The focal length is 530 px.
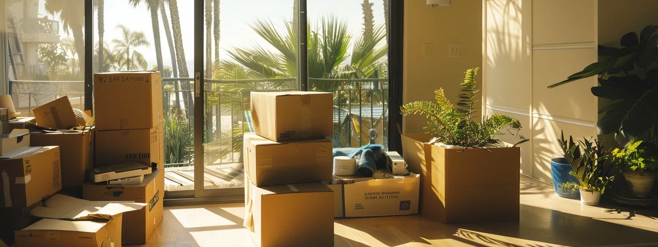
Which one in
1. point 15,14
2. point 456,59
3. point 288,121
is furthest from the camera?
point 456,59

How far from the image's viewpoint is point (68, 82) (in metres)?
3.61

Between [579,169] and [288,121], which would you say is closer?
[288,121]

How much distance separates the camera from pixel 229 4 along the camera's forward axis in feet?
12.6

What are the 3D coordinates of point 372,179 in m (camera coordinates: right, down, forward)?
(0.29, 0.37, 3.48)

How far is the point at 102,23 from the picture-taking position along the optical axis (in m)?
3.64

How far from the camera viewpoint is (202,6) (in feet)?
12.4

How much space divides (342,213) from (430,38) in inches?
62.2

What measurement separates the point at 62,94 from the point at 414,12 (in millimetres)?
2624

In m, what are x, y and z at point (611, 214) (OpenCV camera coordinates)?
(1.84, 0.59, 3.49)

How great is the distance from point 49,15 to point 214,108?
1.26m

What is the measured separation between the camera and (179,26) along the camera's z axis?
12.4 feet

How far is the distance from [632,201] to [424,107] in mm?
1583

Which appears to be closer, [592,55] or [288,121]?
[288,121]

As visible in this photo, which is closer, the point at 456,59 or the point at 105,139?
the point at 105,139

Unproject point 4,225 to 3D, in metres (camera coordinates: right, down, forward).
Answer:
(-1.59, 0.50, 2.57)

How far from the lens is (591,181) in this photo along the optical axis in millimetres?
3690

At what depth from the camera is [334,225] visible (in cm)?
333

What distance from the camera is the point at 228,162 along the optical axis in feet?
13.0

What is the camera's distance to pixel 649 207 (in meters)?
3.59

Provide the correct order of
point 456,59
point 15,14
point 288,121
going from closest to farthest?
point 288,121
point 15,14
point 456,59

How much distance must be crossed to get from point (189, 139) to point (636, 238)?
9.65 ft

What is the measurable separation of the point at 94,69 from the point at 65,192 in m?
1.02
